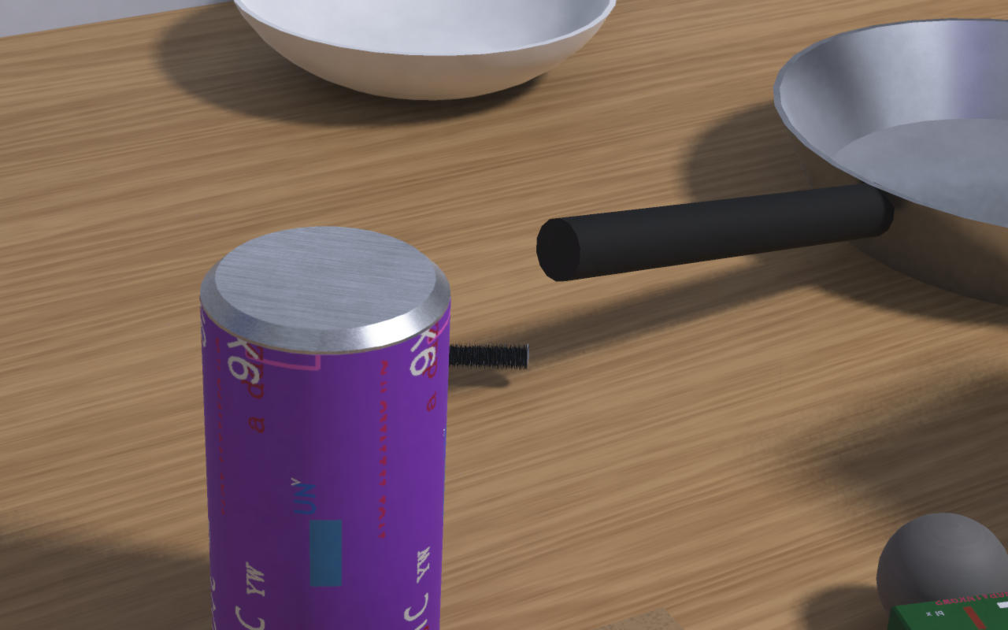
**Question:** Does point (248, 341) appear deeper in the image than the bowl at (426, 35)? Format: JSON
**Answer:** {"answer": false}

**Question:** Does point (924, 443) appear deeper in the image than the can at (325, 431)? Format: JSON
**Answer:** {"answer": true}

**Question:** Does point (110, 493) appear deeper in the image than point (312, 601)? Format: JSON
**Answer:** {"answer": true}

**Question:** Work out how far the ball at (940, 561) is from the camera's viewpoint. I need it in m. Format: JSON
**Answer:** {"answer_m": 0.553}

